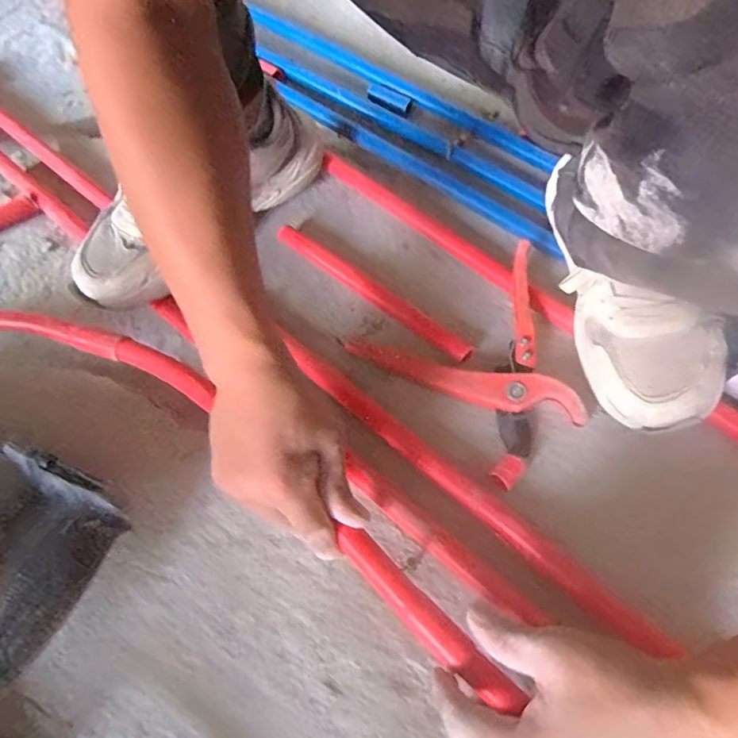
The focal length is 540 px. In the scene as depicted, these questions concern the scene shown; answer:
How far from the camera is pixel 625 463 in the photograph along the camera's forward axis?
446 mm

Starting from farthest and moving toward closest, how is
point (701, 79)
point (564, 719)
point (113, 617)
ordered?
point (113, 617) > point (564, 719) > point (701, 79)

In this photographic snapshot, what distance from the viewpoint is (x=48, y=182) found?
0.645 metres

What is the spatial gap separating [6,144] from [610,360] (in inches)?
31.12

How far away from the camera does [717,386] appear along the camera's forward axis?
0.417 m

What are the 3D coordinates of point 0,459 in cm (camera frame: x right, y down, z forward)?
(-28.5, 7.0, 41.7)

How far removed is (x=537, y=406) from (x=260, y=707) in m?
0.311

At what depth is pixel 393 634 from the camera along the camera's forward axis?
392 mm

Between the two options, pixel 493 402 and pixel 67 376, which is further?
pixel 67 376

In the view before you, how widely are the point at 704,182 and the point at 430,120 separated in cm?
56.2

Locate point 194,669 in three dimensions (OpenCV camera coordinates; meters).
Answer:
(-0.126, 0.216, 0.388)

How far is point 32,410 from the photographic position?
1.605 feet

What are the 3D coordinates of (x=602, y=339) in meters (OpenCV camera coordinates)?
(0.187, -0.024, 0.433)

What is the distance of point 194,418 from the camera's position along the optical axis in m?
0.500

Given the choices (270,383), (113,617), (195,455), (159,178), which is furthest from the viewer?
(195,455)

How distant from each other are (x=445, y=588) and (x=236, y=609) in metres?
0.158

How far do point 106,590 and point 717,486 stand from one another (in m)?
0.490

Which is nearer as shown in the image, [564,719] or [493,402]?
[564,719]

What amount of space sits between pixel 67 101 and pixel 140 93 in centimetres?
57.3

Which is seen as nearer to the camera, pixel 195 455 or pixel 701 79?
pixel 701 79

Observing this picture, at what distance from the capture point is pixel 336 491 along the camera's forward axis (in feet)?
1.195

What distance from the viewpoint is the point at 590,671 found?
0.895 ft

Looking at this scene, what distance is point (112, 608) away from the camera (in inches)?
16.27
